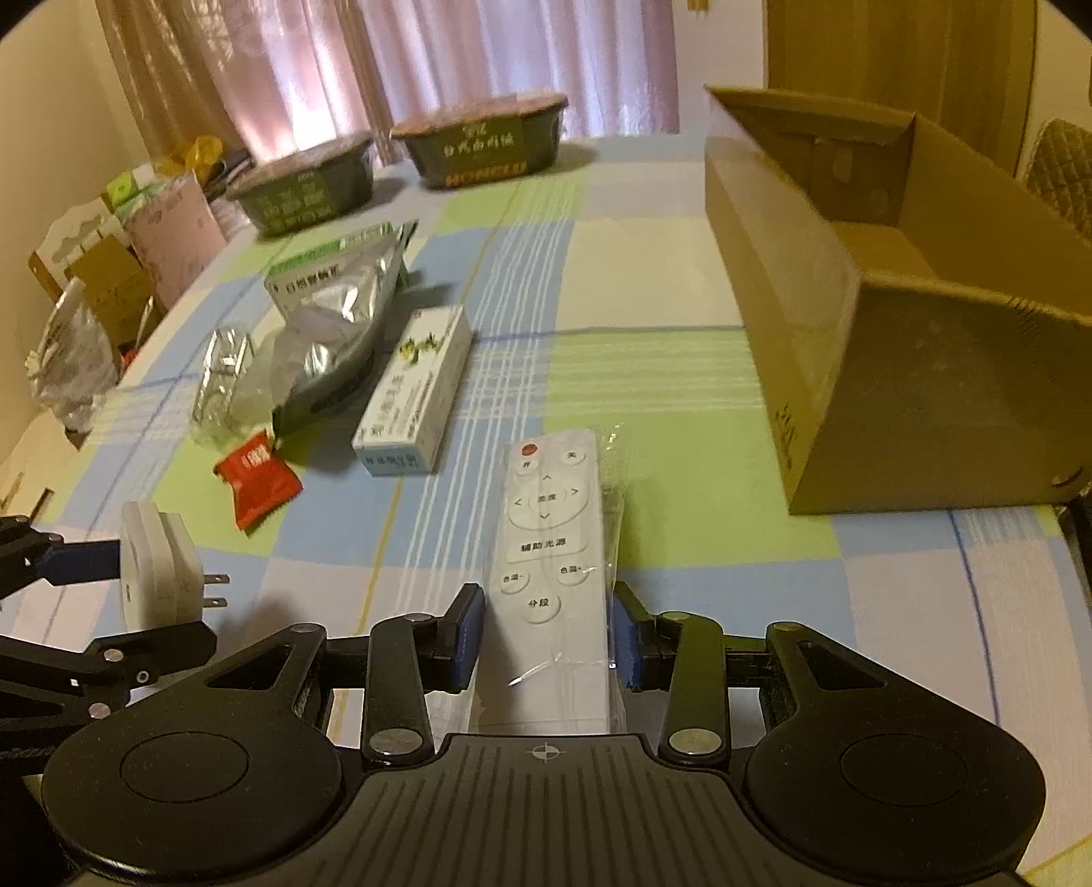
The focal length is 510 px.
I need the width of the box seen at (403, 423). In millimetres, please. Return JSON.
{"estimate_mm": 46}
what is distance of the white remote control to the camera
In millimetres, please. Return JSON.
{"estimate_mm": 120}
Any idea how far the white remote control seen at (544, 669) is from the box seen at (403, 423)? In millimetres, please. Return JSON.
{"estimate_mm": 181}
